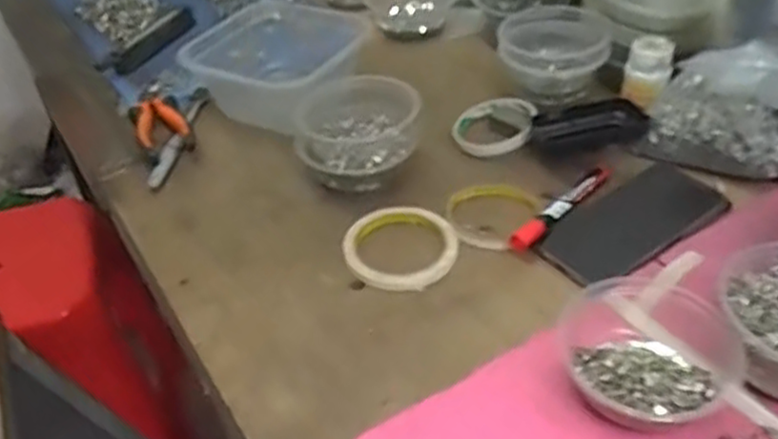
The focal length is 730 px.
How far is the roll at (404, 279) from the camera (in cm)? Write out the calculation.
Opposite edges: (341, 248), (458, 248)
Physical size across the line of sight ≈ 10.1 cm
Apparent size = 458 - 341 = 117 px
Distance = focal length · physical size / apparent size = 730 · 10.1 / 117 = 63.0 cm
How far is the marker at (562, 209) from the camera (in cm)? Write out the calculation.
Opposite edges: (510, 248), (607, 169)
Physical size across the line of sight ≈ 11.1 cm
Apparent size = √((607 - 510)² + (248 - 169)²) = 125 px
Distance = focal length · physical size / apparent size = 730 · 11.1 / 125 = 64.8 cm
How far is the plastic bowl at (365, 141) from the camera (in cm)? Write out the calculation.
Opposite edges: (294, 133), (421, 133)
Physical size across the line of sight ≈ 12.3 cm
Apparent size = 421 - 294 = 127 px
Distance = focal length · physical size / apparent size = 730 · 12.3 / 127 = 70.7 cm
